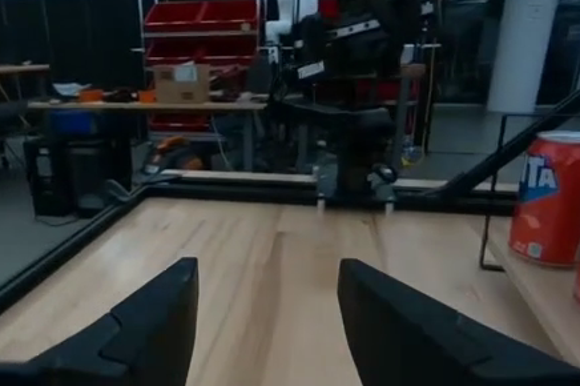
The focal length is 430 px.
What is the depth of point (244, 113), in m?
3.118
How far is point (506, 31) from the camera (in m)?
4.239
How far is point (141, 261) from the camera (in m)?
0.546
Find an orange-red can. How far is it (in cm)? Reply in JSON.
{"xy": [568, 155], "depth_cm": 37.6}
